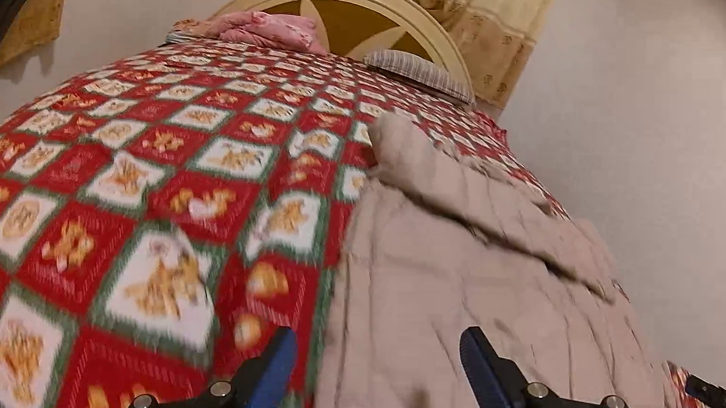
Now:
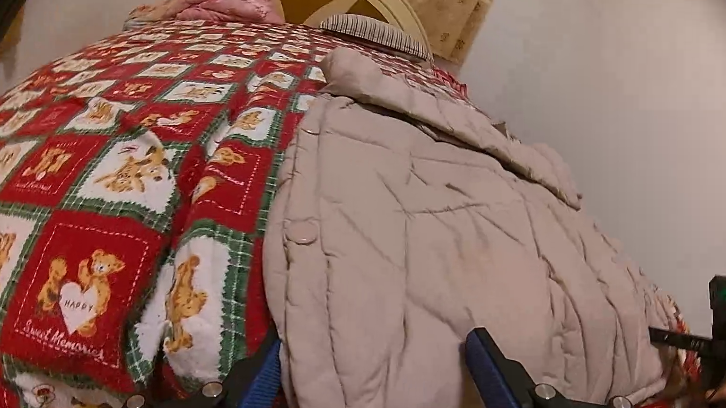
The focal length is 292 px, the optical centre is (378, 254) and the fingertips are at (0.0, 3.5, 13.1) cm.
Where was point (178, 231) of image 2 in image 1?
[221, 368]
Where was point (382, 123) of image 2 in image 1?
[435, 236]
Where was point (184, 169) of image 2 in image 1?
[221, 292]
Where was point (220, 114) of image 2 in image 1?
[260, 200]
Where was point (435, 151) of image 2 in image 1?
[486, 268]
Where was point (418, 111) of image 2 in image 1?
[472, 212]
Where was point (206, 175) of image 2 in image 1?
[247, 307]
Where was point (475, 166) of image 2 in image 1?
[523, 289]
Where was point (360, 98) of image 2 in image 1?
[413, 193]
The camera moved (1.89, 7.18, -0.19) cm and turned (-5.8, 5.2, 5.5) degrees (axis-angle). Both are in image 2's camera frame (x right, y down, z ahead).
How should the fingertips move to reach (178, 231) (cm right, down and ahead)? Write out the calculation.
Same point in image 1: (221, 368)
Lens distortion: too large to triangulate
Depth by eye ≈ 13.7 cm
Right of the camera ≈ -11.4 cm
Down from the camera ≈ -1.3 cm
From the fingertips = (right, down, depth) - fingertips = (-11.4, -1.3, 13.7) - (0.0, 3.5, 13.1) = (-11.4, -4.8, 0.6) cm
Would the fingertips close on that exact spot? no
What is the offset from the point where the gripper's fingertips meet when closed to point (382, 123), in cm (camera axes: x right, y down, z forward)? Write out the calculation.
Same point in image 1: (435, 236)
Lens distortion: too large to triangulate
Depth by eye ≈ 23.4 cm
Right of the camera ≈ 0.3 cm
Down from the camera ≈ -11.3 cm
From the fingertips = (right, down, depth) - fingertips = (0.3, -11.3, 23.4) - (0.0, 3.5, 13.1) = (0.3, -14.8, 10.3) cm
Would the fingertips close on that exact spot? no
